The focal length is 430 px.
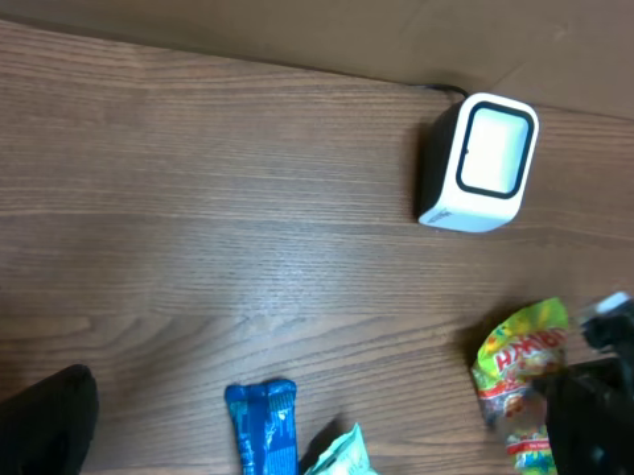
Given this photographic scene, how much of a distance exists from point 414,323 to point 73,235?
330mm

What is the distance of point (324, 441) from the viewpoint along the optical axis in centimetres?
39.7

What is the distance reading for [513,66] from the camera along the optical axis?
45.7cm

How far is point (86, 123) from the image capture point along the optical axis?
383 millimetres

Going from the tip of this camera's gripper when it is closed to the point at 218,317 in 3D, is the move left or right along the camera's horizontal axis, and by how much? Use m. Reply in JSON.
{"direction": "left", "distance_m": 0.088}

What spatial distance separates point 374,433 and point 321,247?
187 mm

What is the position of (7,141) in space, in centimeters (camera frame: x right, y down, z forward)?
(-26.5, -8.2, 36.3)

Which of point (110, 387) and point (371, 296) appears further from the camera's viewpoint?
point (371, 296)

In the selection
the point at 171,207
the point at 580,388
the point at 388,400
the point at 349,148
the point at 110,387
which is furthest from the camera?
the point at 349,148

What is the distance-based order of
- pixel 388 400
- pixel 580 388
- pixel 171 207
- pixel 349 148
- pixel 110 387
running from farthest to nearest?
pixel 349 148 → pixel 388 400 → pixel 171 207 → pixel 110 387 → pixel 580 388

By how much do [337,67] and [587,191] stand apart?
350 millimetres

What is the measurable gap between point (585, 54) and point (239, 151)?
36.5 centimetres

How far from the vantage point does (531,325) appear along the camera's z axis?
0.433 metres

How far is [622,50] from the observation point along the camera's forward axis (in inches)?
16.79

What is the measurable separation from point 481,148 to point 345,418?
28.6cm

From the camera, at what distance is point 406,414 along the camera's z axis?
16.65 inches

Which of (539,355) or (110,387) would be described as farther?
(539,355)

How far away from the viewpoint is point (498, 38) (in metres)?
0.412

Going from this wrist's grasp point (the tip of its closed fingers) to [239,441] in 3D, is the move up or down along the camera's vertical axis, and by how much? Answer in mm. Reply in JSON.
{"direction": "down", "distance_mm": 137}

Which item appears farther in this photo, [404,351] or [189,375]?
[404,351]

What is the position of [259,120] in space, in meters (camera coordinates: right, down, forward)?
(-0.058, -0.117, 0.430)

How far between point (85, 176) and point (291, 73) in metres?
0.225

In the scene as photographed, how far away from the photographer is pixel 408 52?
17.01 inches

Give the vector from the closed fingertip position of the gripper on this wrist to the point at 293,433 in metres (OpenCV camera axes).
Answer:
(-0.019, 0.134, 0.270)

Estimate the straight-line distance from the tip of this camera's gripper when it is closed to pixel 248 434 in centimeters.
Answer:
29.5

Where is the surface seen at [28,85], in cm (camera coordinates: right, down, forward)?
(-25.5, -13.5, 37.5)

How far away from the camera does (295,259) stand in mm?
417
